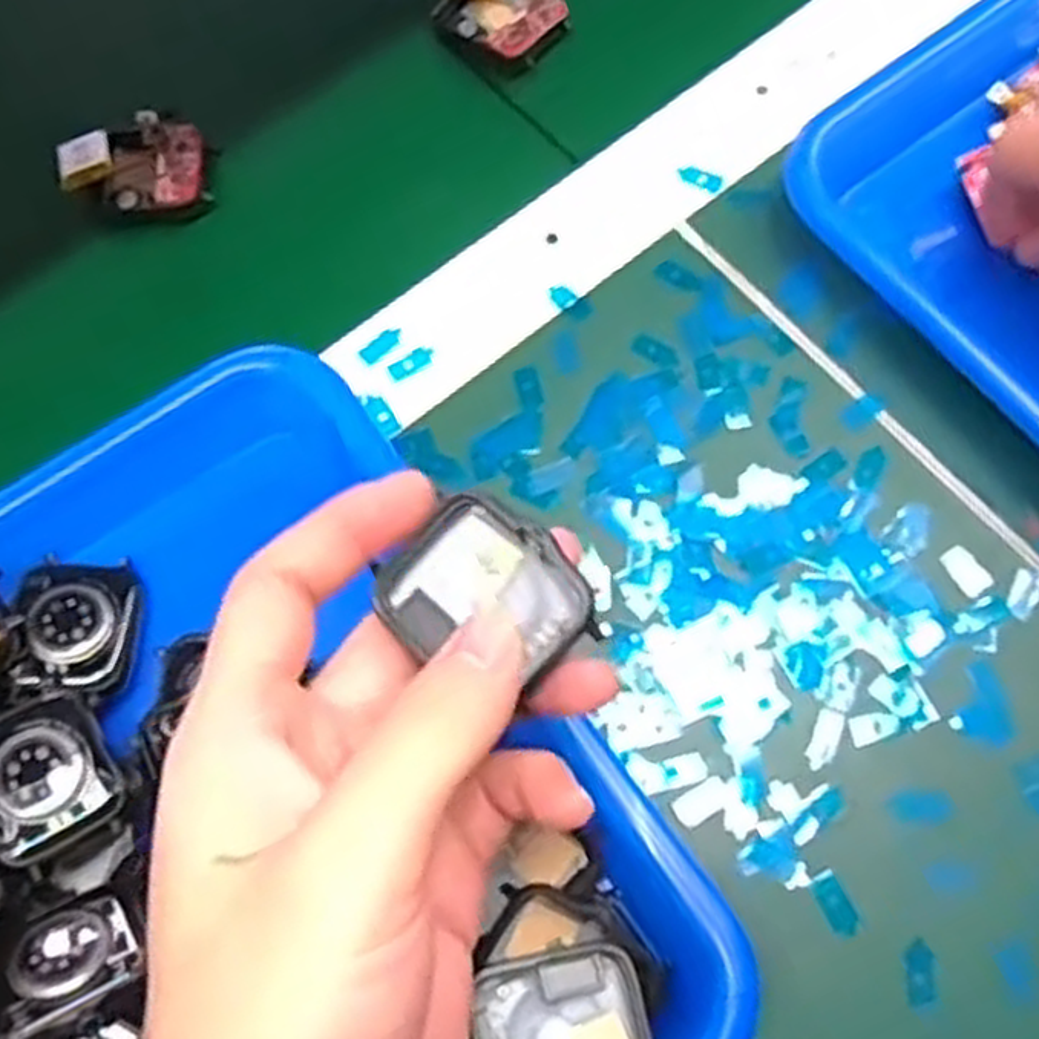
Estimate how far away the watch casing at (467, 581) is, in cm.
24.5
